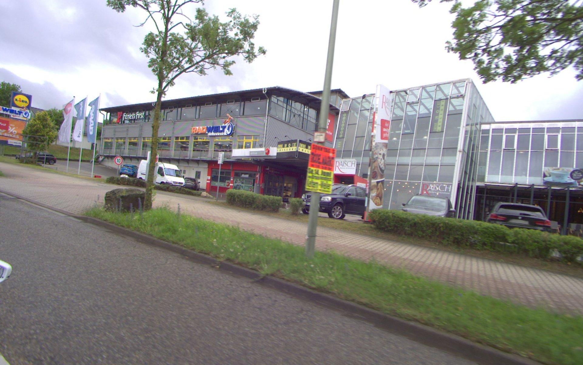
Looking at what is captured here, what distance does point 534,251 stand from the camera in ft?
28.7

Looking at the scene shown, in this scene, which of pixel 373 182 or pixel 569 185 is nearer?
pixel 373 182

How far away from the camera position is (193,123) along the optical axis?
133 feet

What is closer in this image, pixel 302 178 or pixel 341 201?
pixel 341 201

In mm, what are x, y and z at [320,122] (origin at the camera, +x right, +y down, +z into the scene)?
(535, -1268, 5829)

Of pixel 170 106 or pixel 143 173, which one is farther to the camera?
pixel 170 106

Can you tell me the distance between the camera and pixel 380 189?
12484 mm

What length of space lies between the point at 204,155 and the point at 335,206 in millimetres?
27144

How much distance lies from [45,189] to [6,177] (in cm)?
558

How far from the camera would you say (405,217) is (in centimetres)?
1034

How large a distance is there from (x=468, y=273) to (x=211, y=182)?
34887 mm

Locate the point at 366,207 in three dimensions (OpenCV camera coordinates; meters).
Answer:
(2.99, 0.65, 12.23)

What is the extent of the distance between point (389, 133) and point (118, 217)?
10.8 meters

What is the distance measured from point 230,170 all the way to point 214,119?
693cm

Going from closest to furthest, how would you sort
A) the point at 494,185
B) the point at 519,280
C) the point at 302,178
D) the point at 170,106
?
the point at 519,280 → the point at 494,185 → the point at 302,178 → the point at 170,106

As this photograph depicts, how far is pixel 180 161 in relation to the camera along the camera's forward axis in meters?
41.7

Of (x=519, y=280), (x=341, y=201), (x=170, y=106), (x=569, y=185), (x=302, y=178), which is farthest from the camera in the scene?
(x=170, y=106)

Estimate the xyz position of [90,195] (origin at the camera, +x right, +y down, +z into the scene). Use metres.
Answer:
(-8.53, 0.21, 12.63)

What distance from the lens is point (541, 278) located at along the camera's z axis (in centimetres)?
704

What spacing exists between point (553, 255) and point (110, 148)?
56302mm

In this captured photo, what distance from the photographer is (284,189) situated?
41.7 metres

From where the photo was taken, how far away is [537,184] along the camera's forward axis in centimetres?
2123

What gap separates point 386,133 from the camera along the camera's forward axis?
42.1 ft
